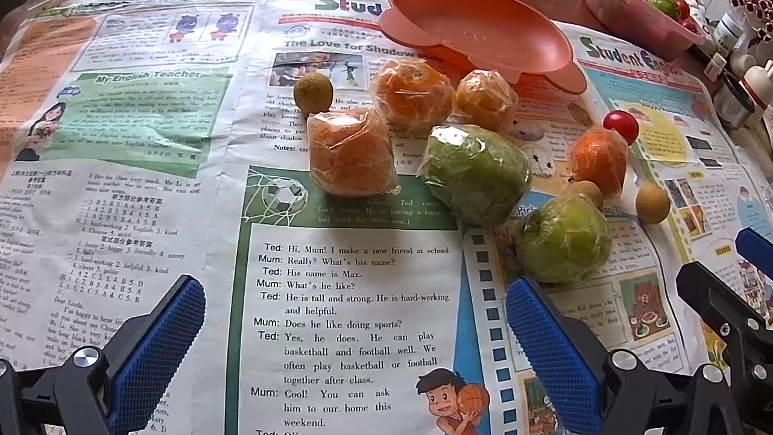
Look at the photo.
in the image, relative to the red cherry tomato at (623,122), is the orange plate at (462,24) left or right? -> left
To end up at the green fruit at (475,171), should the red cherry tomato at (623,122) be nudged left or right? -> left
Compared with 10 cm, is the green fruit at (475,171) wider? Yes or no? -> no
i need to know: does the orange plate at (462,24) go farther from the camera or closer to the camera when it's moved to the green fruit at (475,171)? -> closer
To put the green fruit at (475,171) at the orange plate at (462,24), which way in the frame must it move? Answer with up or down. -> up
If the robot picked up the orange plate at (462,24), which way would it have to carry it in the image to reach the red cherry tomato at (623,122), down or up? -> down
